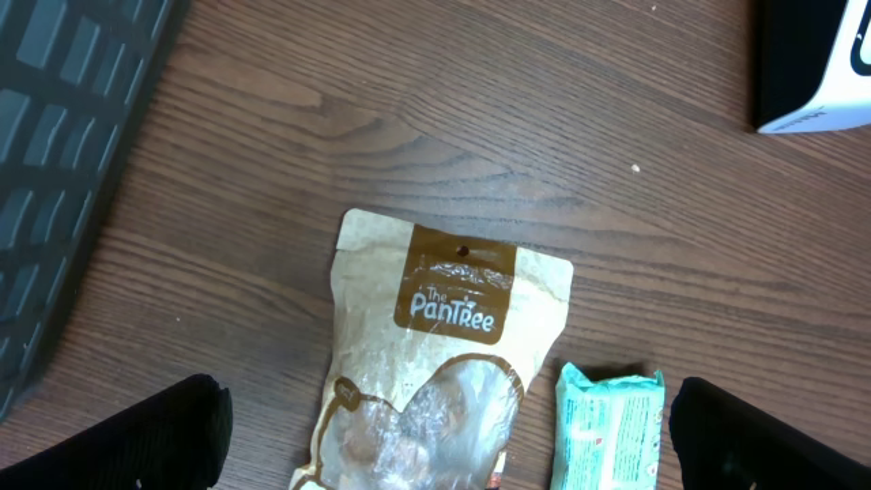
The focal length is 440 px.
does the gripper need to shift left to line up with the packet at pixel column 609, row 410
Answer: no
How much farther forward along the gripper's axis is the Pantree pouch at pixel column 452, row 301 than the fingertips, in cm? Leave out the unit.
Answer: 15.7
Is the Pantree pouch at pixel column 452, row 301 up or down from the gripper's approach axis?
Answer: down
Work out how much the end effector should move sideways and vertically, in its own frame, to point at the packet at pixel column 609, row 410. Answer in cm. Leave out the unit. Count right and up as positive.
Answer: [11.3, -15.2]
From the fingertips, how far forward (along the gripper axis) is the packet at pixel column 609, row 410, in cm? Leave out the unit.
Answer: 14.2
